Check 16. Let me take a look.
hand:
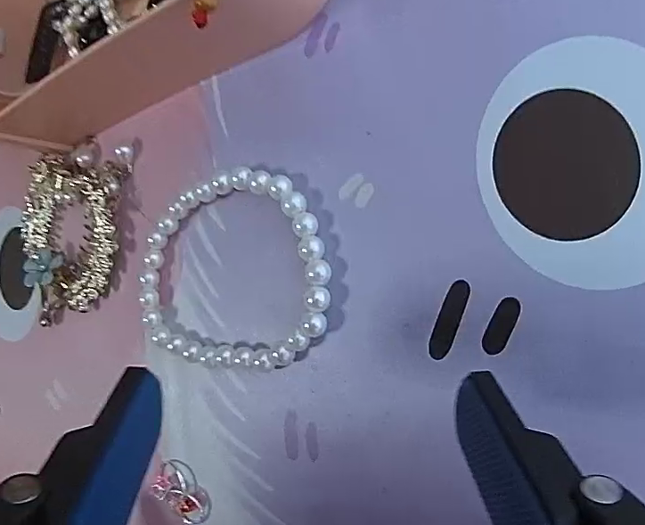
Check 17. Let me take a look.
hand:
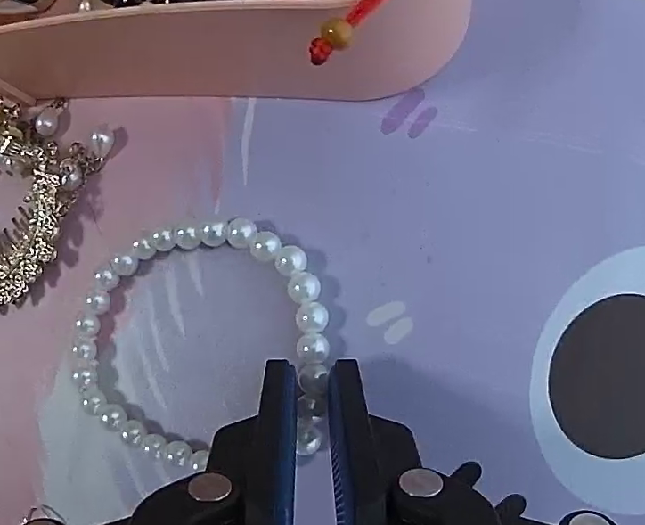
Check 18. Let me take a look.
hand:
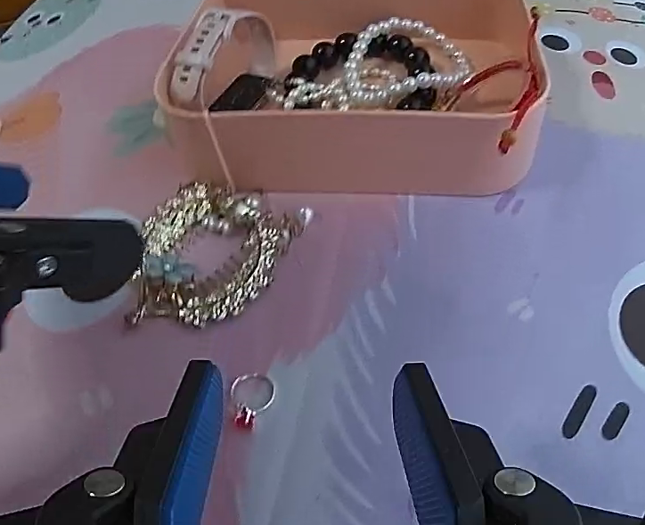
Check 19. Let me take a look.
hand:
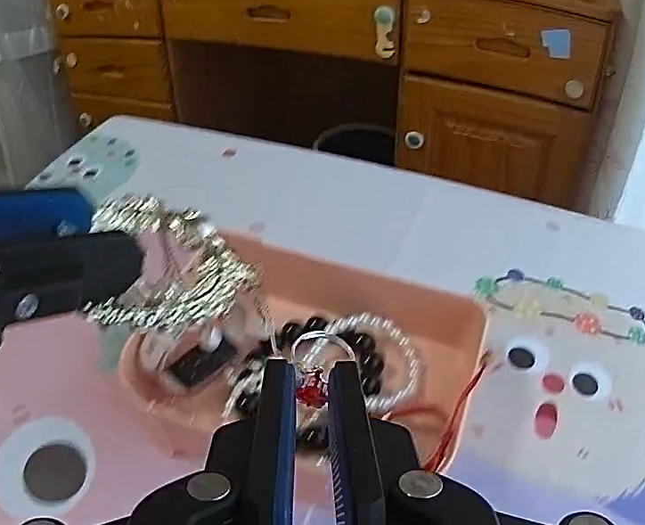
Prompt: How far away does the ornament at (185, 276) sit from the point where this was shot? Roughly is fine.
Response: Approximately 6 inches.

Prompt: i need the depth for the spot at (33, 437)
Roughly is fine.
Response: 12 inches or so.

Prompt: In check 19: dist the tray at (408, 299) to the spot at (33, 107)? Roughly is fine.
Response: approx 51 inches

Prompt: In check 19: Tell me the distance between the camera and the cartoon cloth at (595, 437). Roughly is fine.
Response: Around 12 inches.

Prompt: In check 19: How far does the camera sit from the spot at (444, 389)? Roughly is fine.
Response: The spot at (444, 389) sits about 13 inches away.

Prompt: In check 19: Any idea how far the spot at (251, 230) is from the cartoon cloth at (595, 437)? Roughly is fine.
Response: They're about 12 inches apart.

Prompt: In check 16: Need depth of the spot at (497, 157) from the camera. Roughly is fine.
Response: Close to 6 inches.

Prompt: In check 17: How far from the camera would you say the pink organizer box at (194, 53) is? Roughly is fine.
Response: Estimated at 5 inches.

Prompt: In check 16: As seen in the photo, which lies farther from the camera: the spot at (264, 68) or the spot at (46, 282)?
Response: The spot at (46, 282) lies farther out.

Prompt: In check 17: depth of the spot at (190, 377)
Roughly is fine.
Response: I'd estimate 6 inches.

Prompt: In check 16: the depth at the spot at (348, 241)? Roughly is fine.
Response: It's 6 inches away.

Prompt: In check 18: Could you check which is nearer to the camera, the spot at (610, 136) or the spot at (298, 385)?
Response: The closer one is the spot at (298, 385).

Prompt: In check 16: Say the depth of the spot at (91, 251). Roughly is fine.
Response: It's 8 inches away.

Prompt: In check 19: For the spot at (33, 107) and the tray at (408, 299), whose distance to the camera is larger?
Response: The spot at (33, 107), it's more distant.

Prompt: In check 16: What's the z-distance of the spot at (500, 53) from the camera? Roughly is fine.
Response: Somewhere near 6 inches.

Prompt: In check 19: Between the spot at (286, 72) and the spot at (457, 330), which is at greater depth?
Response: The spot at (286, 72) is further.

